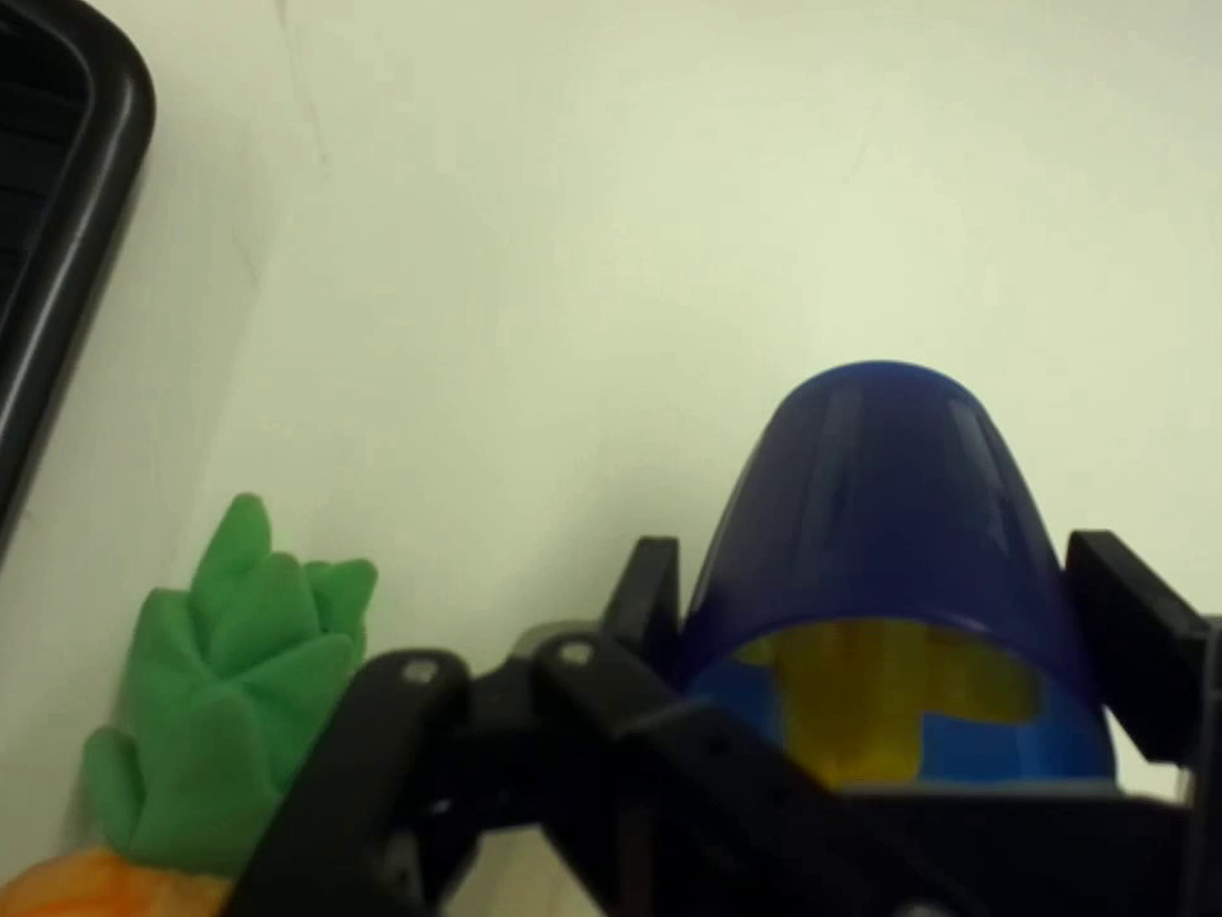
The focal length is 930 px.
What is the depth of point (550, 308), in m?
0.27
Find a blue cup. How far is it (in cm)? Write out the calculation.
Position in the image: (884, 510)
Edges: (702, 574), (1060, 574)
Apparent span = 1060 - 702 = 358 px
Physical span ≈ 5.7 cm
Depth = focal length * physical span / apparent span = 930 * 5.7 / 358 = 14.8 cm
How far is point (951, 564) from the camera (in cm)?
13.8
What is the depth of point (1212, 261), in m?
0.33
